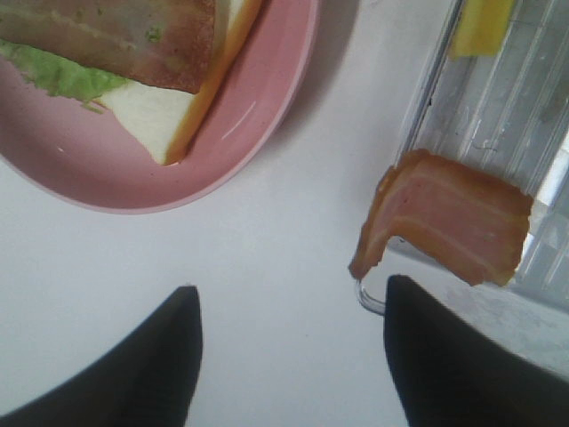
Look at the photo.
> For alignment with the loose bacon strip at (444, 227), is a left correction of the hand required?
no
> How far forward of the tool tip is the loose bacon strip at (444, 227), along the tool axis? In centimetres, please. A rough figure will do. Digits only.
7
